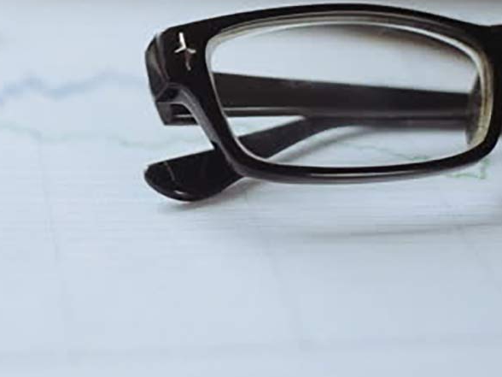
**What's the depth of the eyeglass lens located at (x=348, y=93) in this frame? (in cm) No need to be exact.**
36

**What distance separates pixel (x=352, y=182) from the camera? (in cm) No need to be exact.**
33

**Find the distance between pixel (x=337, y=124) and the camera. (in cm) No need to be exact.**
35

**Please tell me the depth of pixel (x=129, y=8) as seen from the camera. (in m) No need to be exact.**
0.39

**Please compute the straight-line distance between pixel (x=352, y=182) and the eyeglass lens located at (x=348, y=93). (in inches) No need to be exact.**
1

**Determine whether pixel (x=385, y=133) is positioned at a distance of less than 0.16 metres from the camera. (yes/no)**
no

